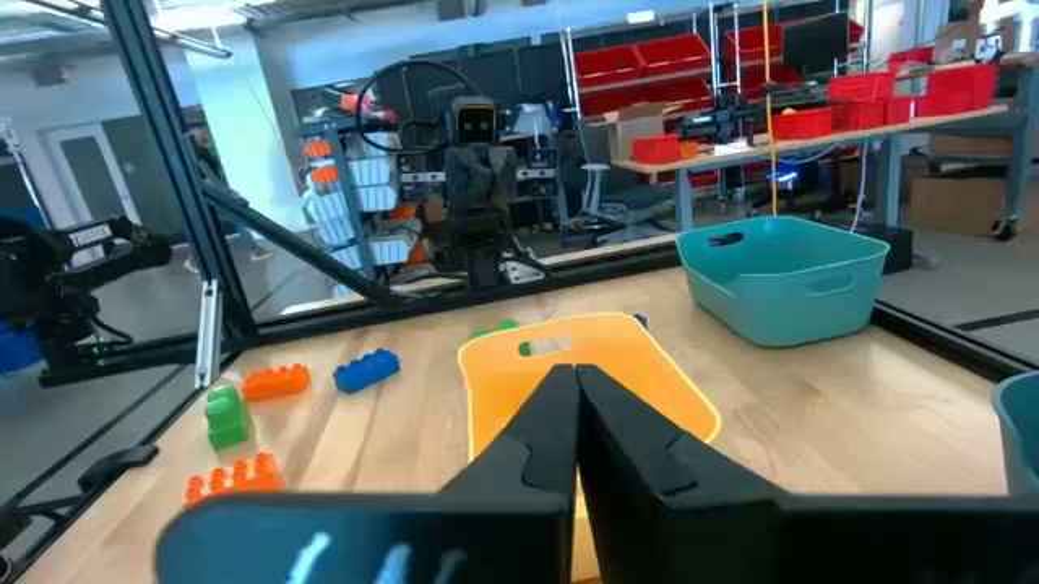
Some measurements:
Q: Cutting the print down the middle and keeping only the right piece, would you still have most of the orange block seen at (254, 477)?
A: no
Q: Does dragging the orange block seen at (254, 477) leftward take it away from the middle of the image?
A: yes
